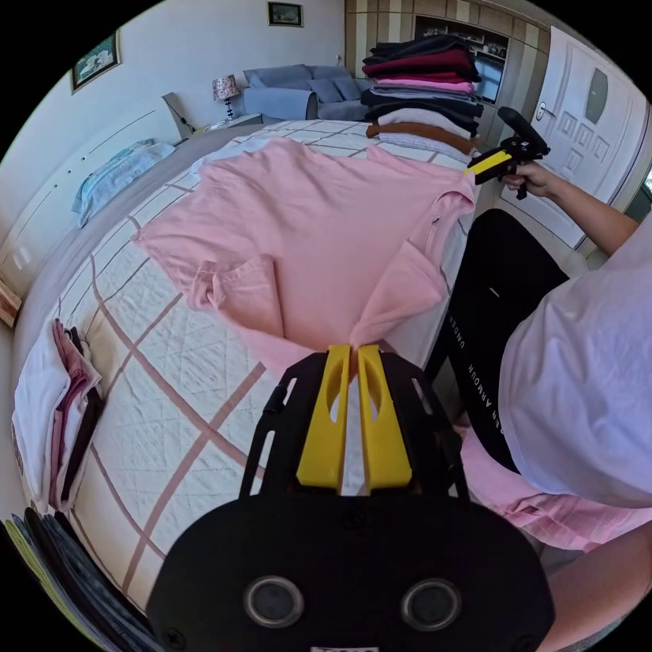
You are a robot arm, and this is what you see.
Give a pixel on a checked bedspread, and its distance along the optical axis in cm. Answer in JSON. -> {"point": [162, 404], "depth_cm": 26.5}
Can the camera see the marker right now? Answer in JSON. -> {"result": false}
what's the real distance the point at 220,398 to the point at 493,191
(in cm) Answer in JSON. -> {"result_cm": 336.9}
